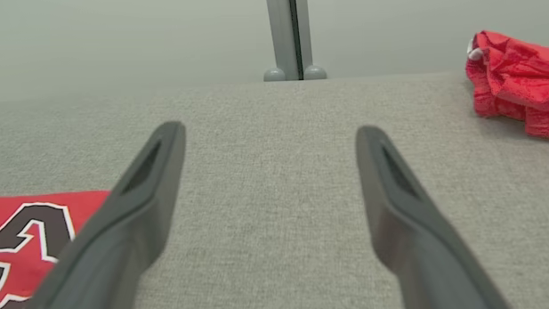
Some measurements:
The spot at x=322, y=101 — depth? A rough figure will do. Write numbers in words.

Forty-one centimetres.

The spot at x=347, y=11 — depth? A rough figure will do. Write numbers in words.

Sixty-eight centimetres.

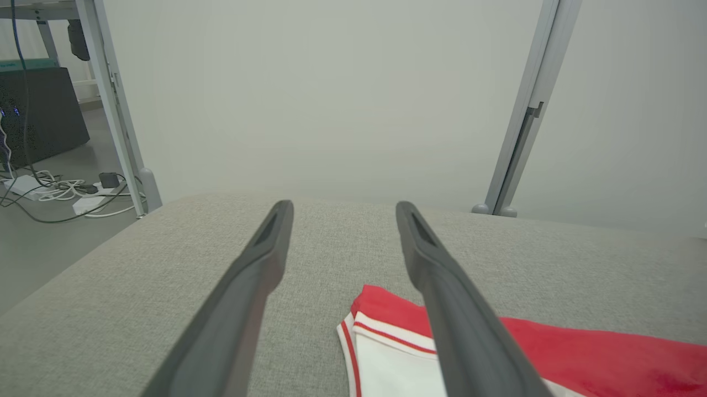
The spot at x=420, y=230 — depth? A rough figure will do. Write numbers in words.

Nine centimetres.

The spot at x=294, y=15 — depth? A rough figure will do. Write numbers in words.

Fifty-nine centimetres.

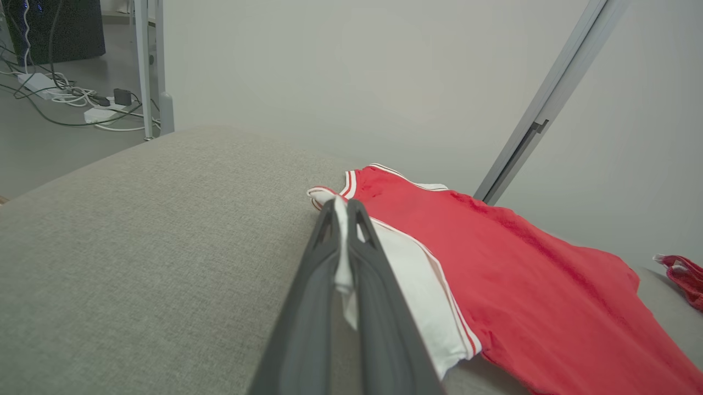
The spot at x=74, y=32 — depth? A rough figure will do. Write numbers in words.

One hundred thirty-six centimetres.

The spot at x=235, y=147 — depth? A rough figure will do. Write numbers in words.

Forty-two centimetres.

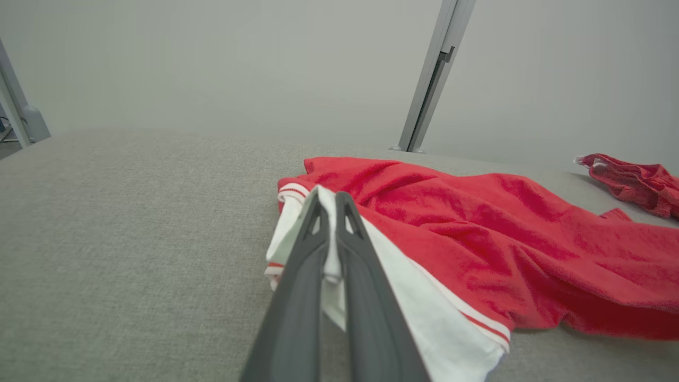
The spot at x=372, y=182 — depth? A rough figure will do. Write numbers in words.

Twenty-four centimetres.

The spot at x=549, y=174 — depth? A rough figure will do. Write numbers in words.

Forty-four centimetres.

